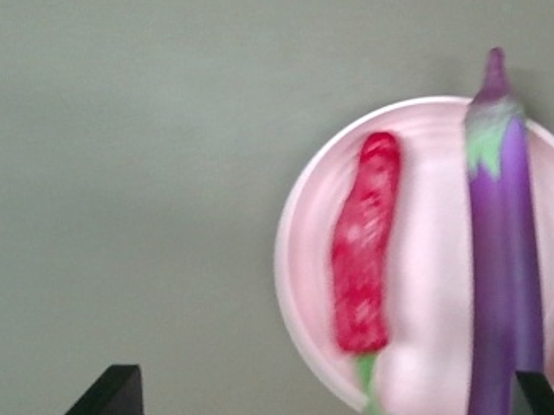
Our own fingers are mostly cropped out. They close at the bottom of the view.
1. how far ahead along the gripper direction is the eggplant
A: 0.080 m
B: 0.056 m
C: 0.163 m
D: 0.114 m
C
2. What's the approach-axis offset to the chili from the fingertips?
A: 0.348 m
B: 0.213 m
B
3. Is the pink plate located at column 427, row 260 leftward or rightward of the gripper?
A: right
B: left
A
